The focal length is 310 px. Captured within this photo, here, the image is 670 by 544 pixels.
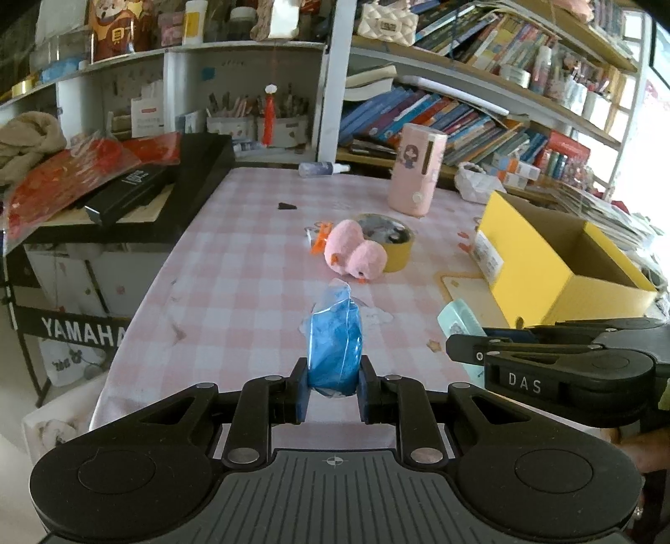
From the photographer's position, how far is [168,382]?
9.44 inches

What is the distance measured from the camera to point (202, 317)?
12.02 inches

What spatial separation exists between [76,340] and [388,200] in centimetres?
97.4

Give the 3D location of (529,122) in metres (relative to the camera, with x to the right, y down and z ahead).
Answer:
(0.630, -0.541, 0.770)

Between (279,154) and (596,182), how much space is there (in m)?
1.05

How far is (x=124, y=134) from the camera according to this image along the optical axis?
0.67 metres

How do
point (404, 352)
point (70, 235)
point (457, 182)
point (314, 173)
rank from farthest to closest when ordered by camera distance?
point (457, 182) → point (314, 173) → point (70, 235) → point (404, 352)

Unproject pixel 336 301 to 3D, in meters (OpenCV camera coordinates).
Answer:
(0.000, 0.006, 0.130)

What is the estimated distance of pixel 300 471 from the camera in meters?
0.06

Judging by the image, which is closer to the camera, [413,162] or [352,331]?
[352,331]

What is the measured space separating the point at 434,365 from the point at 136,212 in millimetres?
498

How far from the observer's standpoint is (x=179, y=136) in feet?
1.99

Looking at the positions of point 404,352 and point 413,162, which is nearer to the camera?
point 404,352

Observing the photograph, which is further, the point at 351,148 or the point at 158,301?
the point at 351,148

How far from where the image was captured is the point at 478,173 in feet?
2.28

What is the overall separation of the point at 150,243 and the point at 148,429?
469mm

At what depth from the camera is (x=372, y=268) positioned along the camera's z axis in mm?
363

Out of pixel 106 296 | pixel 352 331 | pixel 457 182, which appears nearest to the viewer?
pixel 352 331

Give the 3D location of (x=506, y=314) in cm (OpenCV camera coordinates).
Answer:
(22.2, 3.5, 36.7)

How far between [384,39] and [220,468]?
73.9cm

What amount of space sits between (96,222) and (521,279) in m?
0.63

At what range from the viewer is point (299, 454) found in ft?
0.20

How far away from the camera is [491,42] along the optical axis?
0.55 meters
